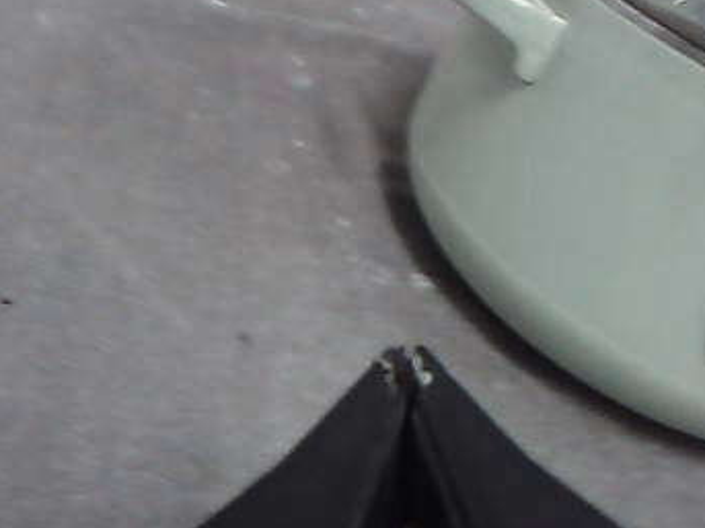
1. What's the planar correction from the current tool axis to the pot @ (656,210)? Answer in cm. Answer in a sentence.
Move the gripper 8.0cm right and 3.8cm down.
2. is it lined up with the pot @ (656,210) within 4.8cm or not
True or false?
False.
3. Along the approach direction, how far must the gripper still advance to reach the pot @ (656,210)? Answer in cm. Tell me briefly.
Still 16.0cm.
